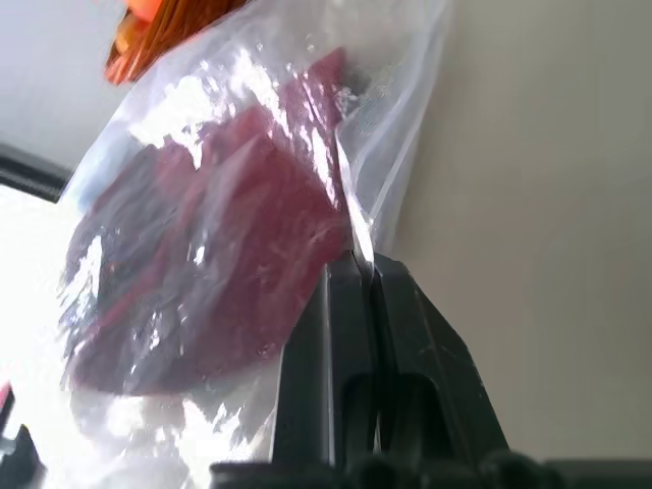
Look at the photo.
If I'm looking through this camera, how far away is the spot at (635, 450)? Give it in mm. 88
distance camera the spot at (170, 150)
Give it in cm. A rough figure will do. 18
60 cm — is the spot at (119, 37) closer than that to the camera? Yes
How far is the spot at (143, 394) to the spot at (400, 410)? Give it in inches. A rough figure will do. 4
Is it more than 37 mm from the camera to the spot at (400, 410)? Yes
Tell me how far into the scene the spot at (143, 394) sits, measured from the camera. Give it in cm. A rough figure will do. 14
